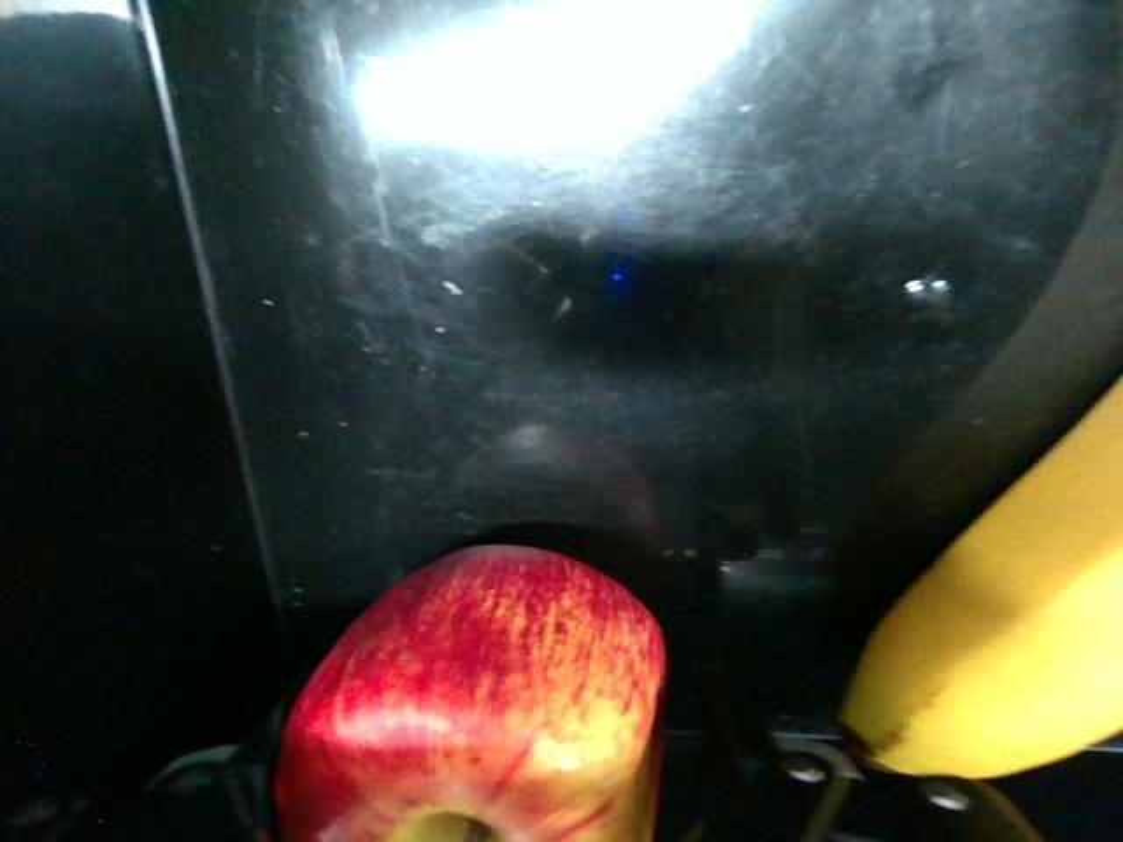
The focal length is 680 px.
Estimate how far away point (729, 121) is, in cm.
12.3
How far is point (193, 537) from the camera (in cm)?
14.7
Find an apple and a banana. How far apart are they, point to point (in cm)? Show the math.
Apple: at (481, 709), depth ~ 10.6 cm
Banana: at (988, 676), depth ~ 12.3 cm
Gap in the image plane ~ 9.0 cm
Depth gap = 12.3 - 10.6 = 1.7 cm
Total distance = sqrt(gap in the image plane**2 + depth gap**2) = sqrt(9.0**2 + 1.7**2) = 9.2 cm
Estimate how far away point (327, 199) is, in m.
0.136
